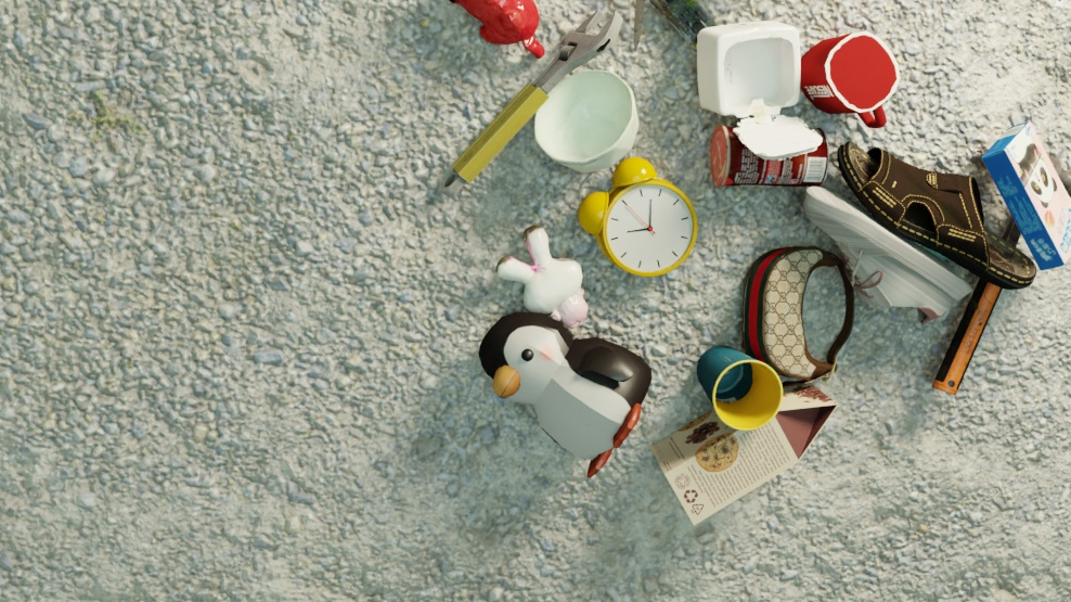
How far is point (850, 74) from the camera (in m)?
1.089
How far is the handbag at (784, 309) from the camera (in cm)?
116.7
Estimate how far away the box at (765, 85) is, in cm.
108.7
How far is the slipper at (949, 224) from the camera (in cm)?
112.9
